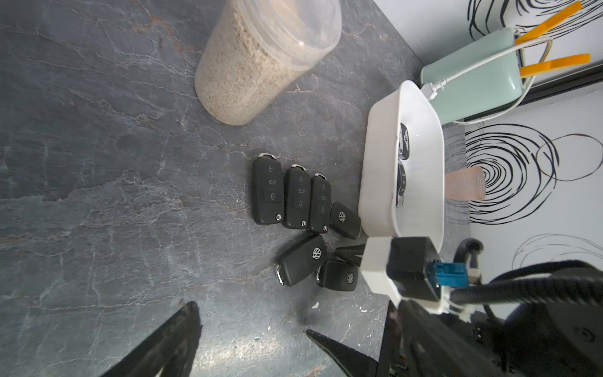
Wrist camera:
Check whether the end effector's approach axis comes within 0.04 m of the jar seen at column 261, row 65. no
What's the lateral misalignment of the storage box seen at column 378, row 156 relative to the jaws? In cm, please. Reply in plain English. The side-to-side move that centers the gripper on the storage box seen at column 378, row 156 is 11.5 cm right.
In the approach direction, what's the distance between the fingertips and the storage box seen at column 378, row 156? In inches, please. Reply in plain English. In the gripper's forward direction, the gap from the tips to the storage box seen at column 378, row 156 measures 9.0 in.
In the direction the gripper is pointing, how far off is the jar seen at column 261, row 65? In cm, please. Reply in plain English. The along-axis distance from the fingertips to the jar seen at column 261, row 65 works out to 8.7 cm.
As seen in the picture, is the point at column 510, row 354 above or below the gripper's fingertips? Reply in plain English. The point at column 510, row 354 appears below the gripper's fingertips in the picture.
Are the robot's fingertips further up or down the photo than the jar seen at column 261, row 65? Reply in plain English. In the photo, the robot's fingertips appear further down.
